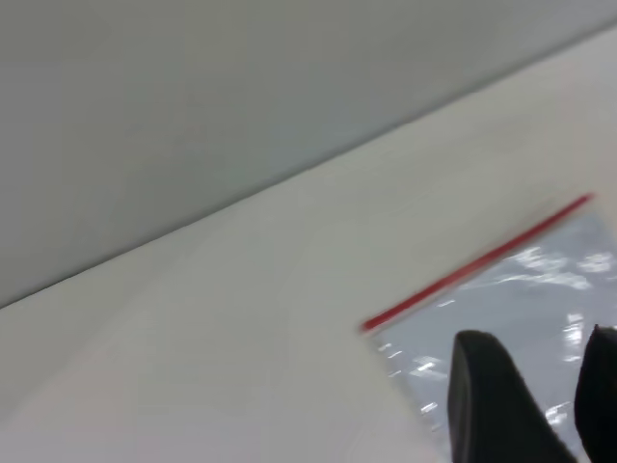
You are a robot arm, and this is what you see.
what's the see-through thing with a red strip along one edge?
it looks like a clear plastic zip bag.
What distance is pixel 254,367 from the camera at? Give it in centimetres. Return JSON.
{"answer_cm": 65.6}
what is distance of the zipper at 476,262 to the camera
Give it in centimetres. Return JSON.
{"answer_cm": 68.3}
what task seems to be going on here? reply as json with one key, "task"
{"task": "reaching toward a clear plastic bag, maybe to pick it up or open it"}
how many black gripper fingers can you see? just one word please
two
How far away does the bag at 510,299 sit from the point where this was shot? Give it in centimetres. Return JSON.
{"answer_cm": 65.8}
